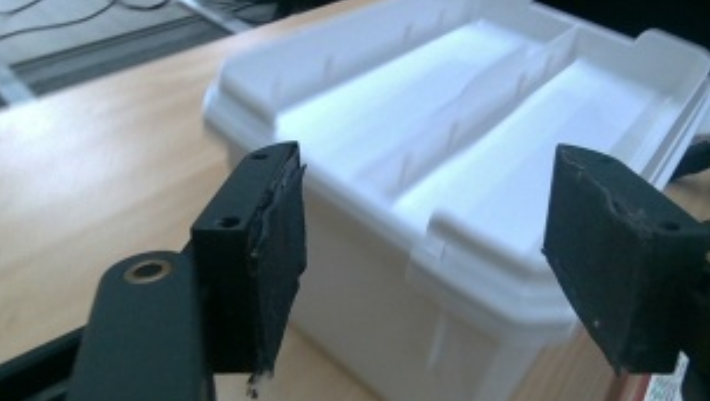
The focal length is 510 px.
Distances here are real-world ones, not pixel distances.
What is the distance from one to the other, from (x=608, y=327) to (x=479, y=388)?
0.124 metres

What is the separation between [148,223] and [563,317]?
0.909 feet

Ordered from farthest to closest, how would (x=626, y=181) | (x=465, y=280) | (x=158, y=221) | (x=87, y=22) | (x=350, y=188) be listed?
(x=87, y=22)
(x=158, y=221)
(x=350, y=188)
(x=465, y=280)
(x=626, y=181)

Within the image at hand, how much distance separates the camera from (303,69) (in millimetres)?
257

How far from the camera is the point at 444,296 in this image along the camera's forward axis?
0.164m

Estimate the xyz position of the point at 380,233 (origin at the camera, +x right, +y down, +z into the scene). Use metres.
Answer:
(0.009, 0.011, 0.174)

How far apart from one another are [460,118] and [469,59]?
0.080m

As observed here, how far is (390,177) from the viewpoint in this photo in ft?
0.720

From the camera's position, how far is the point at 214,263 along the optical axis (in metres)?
0.077

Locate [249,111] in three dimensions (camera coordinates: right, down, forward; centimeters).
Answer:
(-4.2, -3.6, 20.8)

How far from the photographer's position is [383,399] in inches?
10.39

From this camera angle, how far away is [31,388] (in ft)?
0.231

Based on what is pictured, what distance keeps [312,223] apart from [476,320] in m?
0.081

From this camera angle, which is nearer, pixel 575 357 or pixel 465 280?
pixel 465 280

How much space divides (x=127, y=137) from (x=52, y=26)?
68.88 inches

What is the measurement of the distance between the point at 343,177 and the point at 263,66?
0.276 ft

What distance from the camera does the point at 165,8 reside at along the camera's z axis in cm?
201.6

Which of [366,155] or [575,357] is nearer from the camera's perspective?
[366,155]

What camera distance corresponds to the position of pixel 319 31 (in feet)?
0.852

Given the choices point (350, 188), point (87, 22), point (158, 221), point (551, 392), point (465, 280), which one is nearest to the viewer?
point (465, 280)

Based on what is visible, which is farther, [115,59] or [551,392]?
[115,59]

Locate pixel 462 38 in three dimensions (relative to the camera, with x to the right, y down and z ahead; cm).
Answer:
(7.3, -10.9, 33.6)

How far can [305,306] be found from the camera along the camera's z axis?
10.25 inches
